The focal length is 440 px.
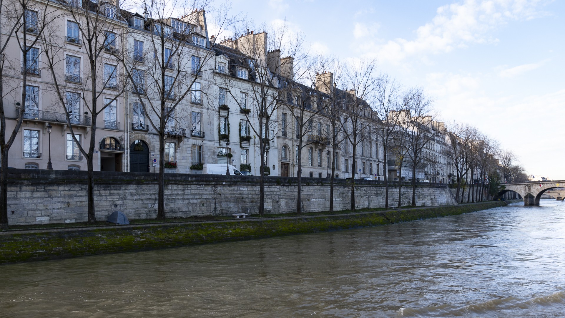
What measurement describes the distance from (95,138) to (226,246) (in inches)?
655

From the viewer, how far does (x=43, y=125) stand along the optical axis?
27344mm

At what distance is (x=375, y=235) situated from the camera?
2284cm

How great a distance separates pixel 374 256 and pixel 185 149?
2254 centimetres

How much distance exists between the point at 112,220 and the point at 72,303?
10.9m

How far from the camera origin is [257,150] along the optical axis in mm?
40594

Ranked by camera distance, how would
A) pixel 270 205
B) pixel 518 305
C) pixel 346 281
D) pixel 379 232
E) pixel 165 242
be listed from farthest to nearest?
pixel 270 205 > pixel 379 232 > pixel 165 242 > pixel 346 281 > pixel 518 305

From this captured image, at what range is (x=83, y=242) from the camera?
15188mm

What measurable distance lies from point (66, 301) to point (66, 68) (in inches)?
922

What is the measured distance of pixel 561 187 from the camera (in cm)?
7381

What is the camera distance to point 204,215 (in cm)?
2536

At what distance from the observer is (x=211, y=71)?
120 ft

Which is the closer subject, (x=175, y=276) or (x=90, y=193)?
(x=175, y=276)

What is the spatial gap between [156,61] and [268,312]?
2676 cm

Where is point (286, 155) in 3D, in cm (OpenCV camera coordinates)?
(43, -37, 4447)

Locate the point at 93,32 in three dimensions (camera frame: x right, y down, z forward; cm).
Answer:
(-872, -583, 2019)

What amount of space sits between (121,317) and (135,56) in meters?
22.8

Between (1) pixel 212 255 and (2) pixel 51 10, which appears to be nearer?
(1) pixel 212 255

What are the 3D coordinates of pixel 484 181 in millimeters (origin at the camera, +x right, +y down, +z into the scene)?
(32070, 3532, 69688)

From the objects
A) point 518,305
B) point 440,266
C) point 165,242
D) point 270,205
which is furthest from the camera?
point 270,205

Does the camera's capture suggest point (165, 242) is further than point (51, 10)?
No

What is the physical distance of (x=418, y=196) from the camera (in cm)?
5044

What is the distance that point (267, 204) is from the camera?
29.5 metres
